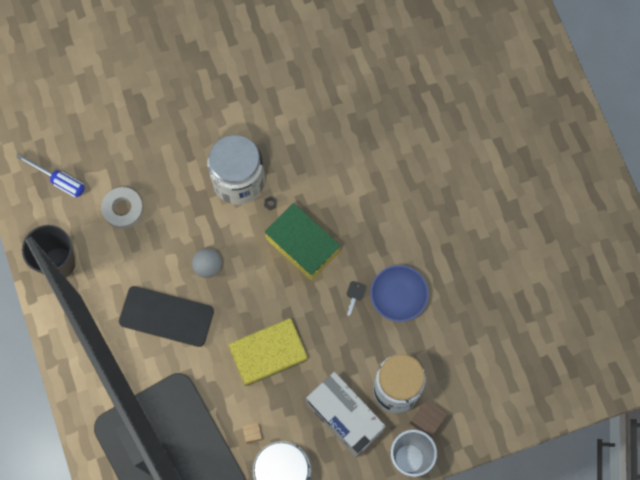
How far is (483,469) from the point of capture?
2474 mm

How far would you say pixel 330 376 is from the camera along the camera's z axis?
5.882 feet

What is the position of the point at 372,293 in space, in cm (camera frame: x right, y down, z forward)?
(8.3, 8.5, 187.6)

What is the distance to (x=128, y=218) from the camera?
1915 mm

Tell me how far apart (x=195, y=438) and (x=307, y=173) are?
1.538 ft

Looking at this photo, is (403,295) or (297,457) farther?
(403,295)

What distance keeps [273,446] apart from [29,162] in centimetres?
63.1

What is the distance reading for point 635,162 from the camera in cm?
266.0

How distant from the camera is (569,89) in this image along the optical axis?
6.559 ft

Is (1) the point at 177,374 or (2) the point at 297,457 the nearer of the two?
(2) the point at 297,457

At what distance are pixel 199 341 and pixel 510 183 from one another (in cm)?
57.1

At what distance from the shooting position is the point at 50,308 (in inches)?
74.57

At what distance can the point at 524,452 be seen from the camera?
2484mm

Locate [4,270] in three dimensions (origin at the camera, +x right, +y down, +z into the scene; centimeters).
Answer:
(-69.0, 6.7, 258.9)

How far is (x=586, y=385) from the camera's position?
6.110 feet

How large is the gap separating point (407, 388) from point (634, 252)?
1.558 feet
